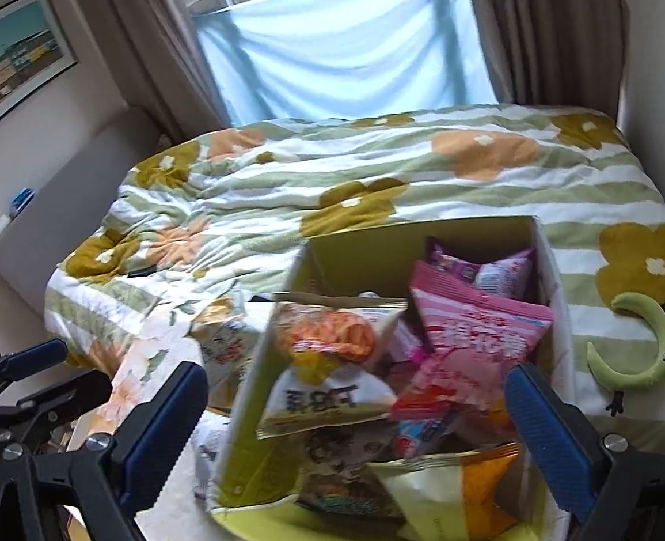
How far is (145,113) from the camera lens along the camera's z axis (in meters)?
1.537

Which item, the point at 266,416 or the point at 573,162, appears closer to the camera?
the point at 266,416

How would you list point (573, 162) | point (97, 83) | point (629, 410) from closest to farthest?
point (629, 410)
point (573, 162)
point (97, 83)

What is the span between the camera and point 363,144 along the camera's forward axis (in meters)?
1.091

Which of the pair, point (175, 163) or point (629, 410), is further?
point (175, 163)

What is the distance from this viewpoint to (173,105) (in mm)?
1469

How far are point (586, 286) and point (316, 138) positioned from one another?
100.3cm

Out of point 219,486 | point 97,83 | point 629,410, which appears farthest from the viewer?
point 97,83

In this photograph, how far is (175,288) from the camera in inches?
38.95

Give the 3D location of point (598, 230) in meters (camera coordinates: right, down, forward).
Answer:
(0.573, -0.085, 0.603)

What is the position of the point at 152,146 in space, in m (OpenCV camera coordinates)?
(-0.930, -0.628, 1.560)

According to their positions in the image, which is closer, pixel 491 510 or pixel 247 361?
pixel 491 510

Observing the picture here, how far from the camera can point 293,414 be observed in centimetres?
25.7

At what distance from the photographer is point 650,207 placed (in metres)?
0.562

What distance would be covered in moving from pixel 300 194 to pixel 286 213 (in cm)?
7.0

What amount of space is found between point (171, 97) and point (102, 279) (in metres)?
0.939

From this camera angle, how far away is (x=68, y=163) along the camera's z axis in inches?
46.42

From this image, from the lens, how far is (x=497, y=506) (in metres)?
0.194

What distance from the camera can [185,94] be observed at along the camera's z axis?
1.412 metres

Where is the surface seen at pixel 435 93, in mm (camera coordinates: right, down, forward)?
(440, -774, 1354)

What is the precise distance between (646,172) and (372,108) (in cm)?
118.1

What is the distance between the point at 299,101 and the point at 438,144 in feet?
2.952

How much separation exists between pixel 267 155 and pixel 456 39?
90.2 centimetres
